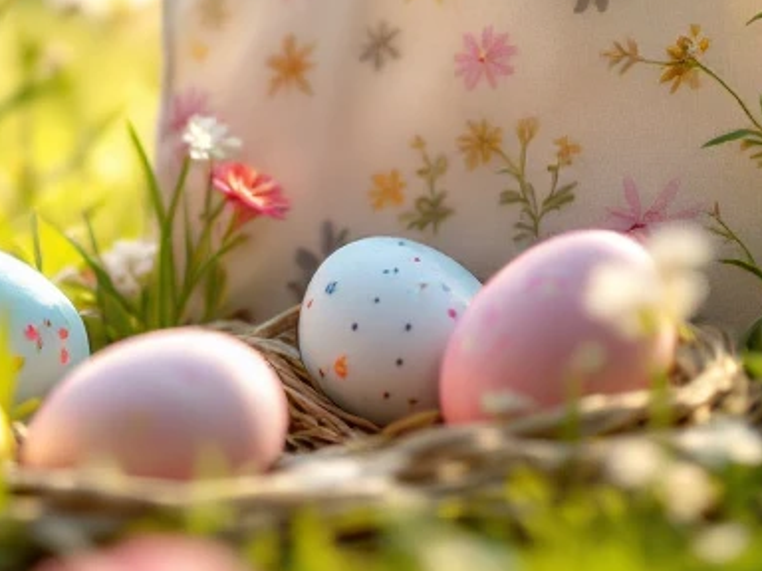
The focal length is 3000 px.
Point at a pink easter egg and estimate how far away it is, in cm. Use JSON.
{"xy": [163, 411], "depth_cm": 67.2}
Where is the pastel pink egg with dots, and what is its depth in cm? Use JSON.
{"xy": [556, 332], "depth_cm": 69.1}
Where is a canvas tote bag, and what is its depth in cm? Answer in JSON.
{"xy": [491, 0], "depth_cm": 82.2}
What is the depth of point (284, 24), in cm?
86.5
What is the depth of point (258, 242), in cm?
86.5
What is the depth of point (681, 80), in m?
0.804
